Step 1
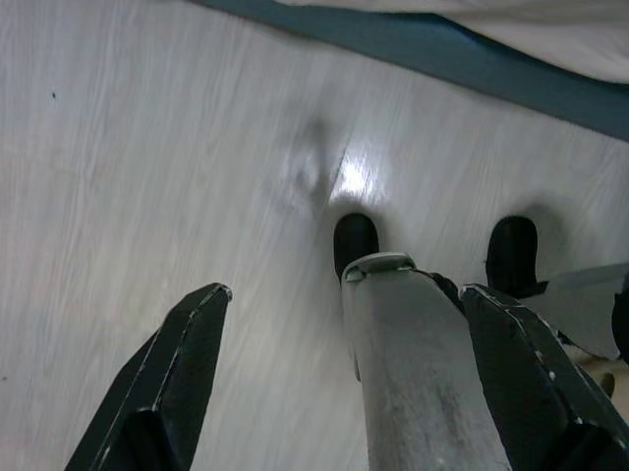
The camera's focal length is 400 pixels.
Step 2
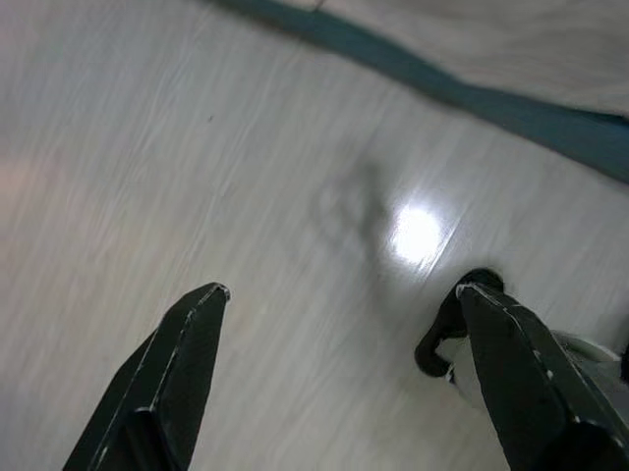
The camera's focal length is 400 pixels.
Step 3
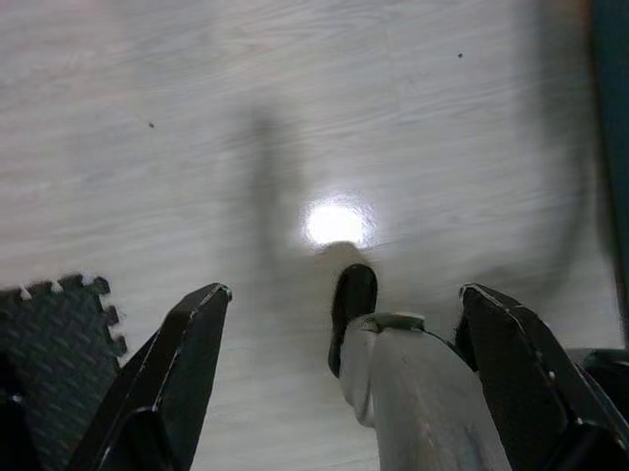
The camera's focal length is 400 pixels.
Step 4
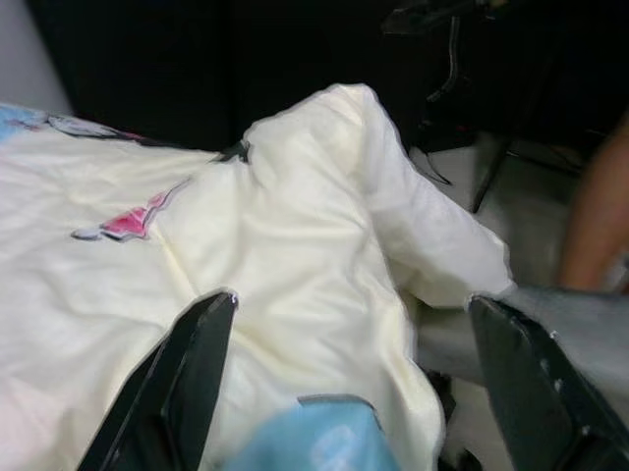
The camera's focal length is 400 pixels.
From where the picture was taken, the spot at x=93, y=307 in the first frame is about 26 inches away.
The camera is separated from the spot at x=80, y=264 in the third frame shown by 25 inches.
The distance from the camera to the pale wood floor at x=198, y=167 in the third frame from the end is 27 inches.
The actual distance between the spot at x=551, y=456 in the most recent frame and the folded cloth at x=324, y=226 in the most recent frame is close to 6 inches.
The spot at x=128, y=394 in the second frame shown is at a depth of 3 inches.
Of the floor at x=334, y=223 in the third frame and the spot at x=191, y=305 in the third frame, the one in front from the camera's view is the spot at x=191, y=305 in the third frame.
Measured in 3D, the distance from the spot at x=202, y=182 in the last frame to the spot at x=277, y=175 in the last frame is 2 inches.
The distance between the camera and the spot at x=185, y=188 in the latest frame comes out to 10 inches.
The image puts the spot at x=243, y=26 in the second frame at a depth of 25 inches.
